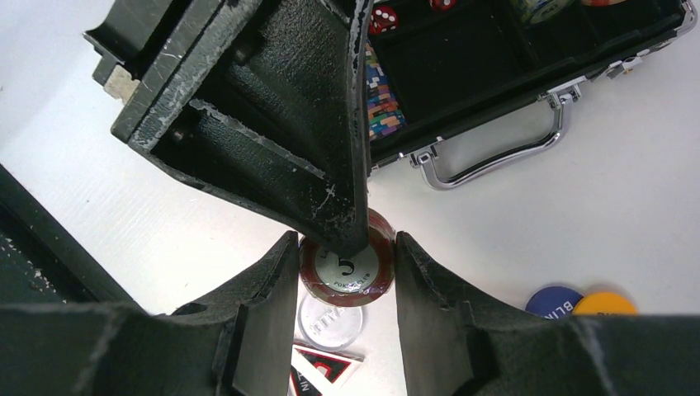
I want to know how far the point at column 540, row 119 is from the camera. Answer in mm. 269
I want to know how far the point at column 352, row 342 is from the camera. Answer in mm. 270
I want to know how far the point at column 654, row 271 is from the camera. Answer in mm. 250
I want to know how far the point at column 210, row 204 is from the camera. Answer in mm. 296
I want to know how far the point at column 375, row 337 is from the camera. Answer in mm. 269
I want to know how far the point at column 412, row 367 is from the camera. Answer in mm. 95
